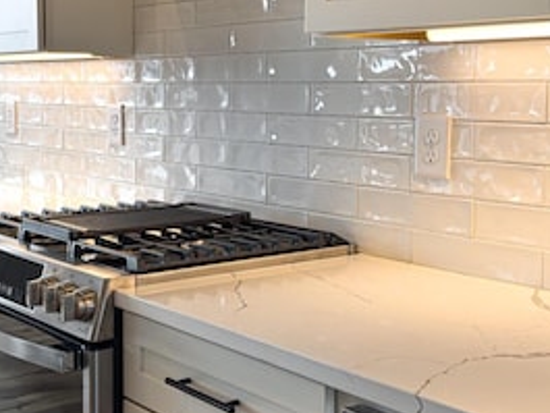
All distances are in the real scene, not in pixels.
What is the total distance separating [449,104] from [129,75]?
3.73 feet

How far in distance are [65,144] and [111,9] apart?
23.1 inches

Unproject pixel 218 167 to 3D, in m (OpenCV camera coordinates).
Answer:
(-0.15, -0.10, 2.39)

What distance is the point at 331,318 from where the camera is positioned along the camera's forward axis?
1.50 metres

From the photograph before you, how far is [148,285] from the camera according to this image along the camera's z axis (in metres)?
1.68

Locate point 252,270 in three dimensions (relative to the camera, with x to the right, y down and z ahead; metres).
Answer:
(-0.05, 0.12, 1.82)

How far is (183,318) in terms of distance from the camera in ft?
4.96

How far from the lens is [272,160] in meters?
2.23

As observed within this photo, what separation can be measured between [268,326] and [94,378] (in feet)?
1.42

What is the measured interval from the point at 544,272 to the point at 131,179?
4.33 feet

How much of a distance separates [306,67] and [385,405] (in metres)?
1.08

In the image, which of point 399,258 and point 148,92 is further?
point 148,92

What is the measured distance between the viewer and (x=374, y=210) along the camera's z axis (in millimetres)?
2007

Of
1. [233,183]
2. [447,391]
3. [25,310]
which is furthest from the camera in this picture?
[233,183]

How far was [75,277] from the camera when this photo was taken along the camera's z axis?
1739mm

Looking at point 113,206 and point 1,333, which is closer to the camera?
point 1,333

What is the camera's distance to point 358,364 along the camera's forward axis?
126 centimetres

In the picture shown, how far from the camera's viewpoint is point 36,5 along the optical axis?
2.41m

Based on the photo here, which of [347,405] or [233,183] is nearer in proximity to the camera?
[347,405]

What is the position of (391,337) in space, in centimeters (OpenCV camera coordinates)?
(17, 19, 140)

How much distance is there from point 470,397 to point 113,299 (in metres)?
0.74

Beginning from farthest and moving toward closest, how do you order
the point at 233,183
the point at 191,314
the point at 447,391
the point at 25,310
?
the point at 233,183
the point at 25,310
the point at 191,314
the point at 447,391

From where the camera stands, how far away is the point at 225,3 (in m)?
2.32
